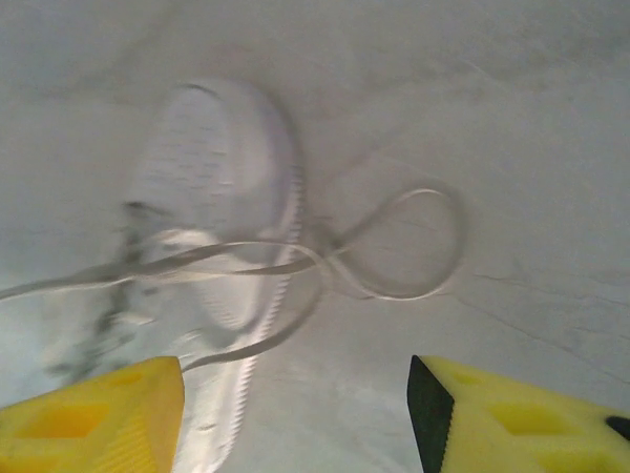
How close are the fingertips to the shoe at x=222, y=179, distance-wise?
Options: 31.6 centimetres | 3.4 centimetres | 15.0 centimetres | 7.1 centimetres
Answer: 15.0 centimetres
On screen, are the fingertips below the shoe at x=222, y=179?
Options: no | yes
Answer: yes
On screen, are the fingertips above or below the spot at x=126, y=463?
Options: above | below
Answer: above
